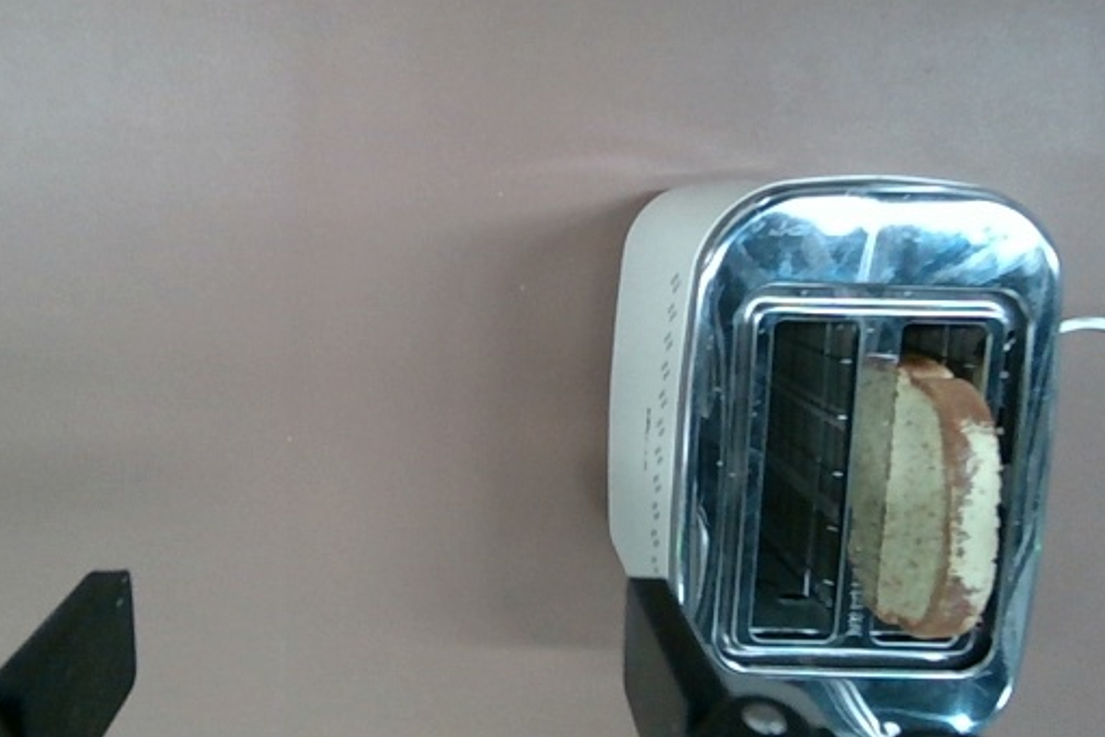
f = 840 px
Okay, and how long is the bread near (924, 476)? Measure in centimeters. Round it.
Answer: I make the bread near (924, 476) about 11 centimeters.
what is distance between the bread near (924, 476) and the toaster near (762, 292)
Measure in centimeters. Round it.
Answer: Roughly 9 centimeters.
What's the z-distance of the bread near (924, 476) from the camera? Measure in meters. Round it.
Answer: Its depth is about 0.32 meters.
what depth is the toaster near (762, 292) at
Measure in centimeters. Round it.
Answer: Approximately 33 centimeters.
